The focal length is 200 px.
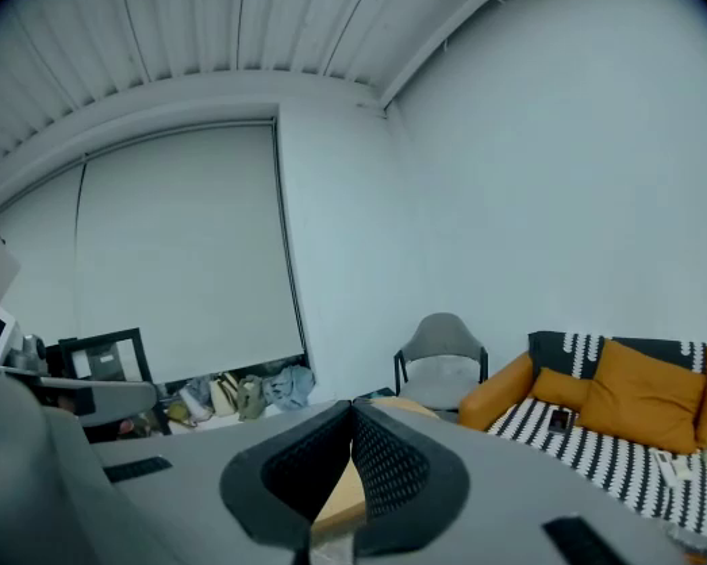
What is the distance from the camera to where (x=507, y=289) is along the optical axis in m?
1.090

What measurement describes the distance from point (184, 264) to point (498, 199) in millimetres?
2067

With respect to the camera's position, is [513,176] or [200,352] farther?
[200,352]

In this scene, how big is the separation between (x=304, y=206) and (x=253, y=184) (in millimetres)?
493

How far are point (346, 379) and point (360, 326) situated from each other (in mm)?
388

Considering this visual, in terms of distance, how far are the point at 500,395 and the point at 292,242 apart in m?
1.409

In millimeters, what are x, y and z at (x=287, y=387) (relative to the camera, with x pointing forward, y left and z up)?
(1238, 448, -699)

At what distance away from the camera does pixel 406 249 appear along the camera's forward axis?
1652 millimetres

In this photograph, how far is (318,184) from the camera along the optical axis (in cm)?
139.9

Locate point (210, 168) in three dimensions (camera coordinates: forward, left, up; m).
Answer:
(1.280, 1.081, 0.885)

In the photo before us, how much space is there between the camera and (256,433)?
6.6 centimetres

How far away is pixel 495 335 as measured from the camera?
1.178 meters

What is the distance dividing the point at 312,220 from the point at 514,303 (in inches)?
55.03

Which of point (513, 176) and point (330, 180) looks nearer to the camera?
point (513, 176)

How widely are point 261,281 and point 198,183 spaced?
35.53 inches

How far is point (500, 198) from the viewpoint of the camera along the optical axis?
3.453ft

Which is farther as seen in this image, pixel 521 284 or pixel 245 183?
pixel 245 183

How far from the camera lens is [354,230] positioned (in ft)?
4.860

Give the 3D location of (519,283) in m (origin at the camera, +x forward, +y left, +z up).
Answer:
(1.015, -0.979, 0.011)

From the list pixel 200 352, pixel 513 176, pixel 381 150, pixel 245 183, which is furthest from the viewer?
pixel 381 150

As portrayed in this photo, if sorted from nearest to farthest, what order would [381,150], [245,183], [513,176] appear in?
[513,176] < [245,183] < [381,150]

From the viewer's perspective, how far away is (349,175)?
59.44 inches

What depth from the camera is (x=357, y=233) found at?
4.880 ft
